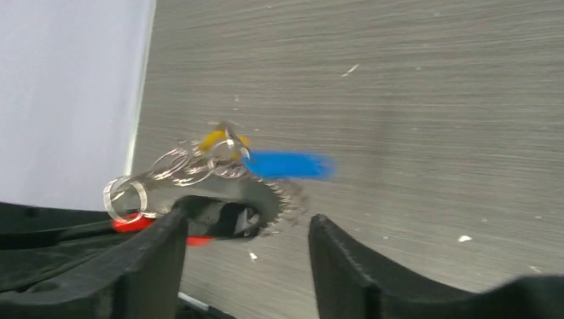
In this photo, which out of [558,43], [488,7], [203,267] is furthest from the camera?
[203,267]

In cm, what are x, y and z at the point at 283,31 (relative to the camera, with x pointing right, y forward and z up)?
(0.1, 55.2, 18.6)

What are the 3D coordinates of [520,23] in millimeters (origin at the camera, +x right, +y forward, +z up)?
(240, 397, 137)

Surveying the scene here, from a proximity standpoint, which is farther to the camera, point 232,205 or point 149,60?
point 149,60

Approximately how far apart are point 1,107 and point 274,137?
0.464m

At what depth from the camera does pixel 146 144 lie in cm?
69.6

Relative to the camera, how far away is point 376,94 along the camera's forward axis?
46.8cm

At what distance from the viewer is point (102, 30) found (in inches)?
28.27

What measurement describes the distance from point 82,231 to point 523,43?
43.5cm

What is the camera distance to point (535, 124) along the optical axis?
0.380 metres

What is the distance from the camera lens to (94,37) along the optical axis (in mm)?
706

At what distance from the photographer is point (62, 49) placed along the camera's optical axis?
657 millimetres

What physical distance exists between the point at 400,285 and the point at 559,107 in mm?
387

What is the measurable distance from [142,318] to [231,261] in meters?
0.485

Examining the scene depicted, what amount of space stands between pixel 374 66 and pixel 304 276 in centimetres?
28.6

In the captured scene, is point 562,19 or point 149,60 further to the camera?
point 149,60

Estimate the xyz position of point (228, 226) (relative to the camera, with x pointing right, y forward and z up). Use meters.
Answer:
(-0.029, 0.192, -0.035)

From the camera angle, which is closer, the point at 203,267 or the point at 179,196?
the point at 179,196

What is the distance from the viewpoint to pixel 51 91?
0.649m

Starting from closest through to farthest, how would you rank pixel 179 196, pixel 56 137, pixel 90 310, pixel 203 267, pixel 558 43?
pixel 90 310 < pixel 179 196 < pixel 558 43 < pixel 203 267 < pixel 56 137

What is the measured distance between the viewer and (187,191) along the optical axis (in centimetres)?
17.7

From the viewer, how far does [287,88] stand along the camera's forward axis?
538mm

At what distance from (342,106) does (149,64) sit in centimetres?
42.2
